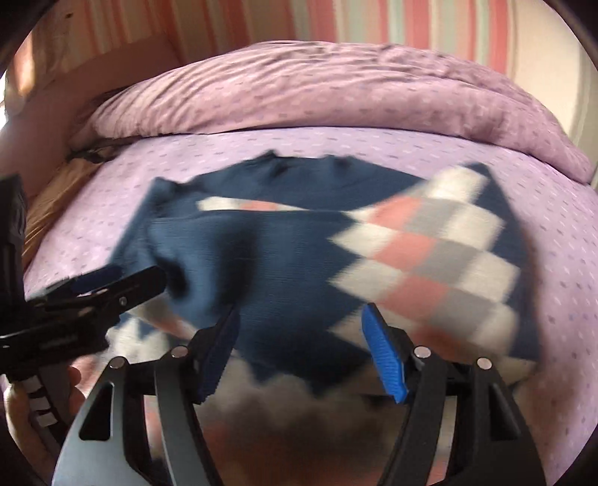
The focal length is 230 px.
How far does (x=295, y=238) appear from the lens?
20.8cm

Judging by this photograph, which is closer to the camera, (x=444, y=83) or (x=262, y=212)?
(x=262, y=212)

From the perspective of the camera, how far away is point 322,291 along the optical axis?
176 mm

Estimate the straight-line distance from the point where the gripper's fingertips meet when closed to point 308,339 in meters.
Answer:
0.040

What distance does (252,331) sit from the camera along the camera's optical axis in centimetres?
16.6

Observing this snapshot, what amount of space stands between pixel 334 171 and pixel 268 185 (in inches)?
3.34

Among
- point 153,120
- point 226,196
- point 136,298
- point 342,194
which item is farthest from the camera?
point 153,120

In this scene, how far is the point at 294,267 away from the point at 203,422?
0.500 feet

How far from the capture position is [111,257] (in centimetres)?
21.9

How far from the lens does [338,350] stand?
14.7 cm

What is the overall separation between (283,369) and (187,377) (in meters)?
0.106

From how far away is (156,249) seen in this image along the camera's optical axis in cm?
21.7

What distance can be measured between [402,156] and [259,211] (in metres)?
0.247

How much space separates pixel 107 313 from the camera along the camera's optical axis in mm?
84

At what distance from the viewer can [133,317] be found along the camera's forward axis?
191 millimetres

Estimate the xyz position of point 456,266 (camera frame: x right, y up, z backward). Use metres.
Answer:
(0.116, -0.015, -0.141)

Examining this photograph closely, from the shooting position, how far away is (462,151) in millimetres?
329

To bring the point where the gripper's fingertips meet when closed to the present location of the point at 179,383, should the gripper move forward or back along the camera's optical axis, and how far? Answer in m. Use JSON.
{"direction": "back", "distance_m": 0.073}

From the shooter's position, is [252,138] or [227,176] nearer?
[227,176]

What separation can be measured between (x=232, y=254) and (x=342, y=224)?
0.103 m

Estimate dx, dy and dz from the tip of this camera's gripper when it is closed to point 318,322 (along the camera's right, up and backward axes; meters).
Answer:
(0.013, -0.019, -0.031)

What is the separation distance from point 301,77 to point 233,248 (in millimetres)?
397

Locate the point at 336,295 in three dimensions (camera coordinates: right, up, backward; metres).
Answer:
(0.028, -0.037, -0.171)

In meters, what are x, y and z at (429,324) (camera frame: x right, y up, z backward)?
(0.093, -0.056, -0.139)

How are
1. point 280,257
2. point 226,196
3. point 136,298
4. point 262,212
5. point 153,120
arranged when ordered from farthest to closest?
point 153,120 > point 226,196 > point 262,212 > point 280,257 > point 136,298

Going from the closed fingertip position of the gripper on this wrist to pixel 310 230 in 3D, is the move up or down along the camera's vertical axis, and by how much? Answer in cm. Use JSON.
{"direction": "up", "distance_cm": 5.0}

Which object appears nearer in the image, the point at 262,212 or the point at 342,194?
the point at 262,212
